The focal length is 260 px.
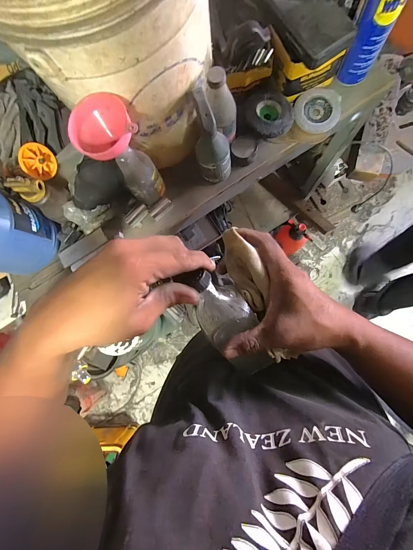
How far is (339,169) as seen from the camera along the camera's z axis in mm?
1357

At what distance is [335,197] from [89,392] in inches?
65.87

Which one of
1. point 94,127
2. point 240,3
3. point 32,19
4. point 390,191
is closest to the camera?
point 32,19

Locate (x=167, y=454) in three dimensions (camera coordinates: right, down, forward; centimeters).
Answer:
(-3.6, 16.3, 23.7)

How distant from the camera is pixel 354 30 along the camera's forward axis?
0.432 metres

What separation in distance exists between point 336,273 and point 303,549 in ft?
4.754

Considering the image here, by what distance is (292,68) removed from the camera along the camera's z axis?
1.561 ft

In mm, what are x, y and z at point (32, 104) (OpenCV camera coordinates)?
(-292, -286, 439)

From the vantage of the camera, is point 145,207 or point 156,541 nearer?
point 156,541

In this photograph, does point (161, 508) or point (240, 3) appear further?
point (240, 3)

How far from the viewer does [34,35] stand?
26.9 centimetres

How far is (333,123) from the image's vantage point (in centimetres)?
52.8

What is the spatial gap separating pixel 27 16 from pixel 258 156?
15.89 inches

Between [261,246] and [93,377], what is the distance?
1222mm

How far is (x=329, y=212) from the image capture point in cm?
141.7

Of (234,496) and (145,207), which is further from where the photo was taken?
(145,207)

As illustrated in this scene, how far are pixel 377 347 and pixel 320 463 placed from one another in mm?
134

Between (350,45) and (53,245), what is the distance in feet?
2.204

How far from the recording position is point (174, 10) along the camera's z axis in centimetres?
29.1

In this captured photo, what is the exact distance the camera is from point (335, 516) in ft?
0.593

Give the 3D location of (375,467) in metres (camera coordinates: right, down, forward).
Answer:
(0.135, 0.155, 0.210)

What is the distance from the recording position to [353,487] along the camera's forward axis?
7.73 inches

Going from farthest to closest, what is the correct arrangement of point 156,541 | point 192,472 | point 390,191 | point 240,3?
point 390,191 > point 240,3 > point 192,472 > point 156,541
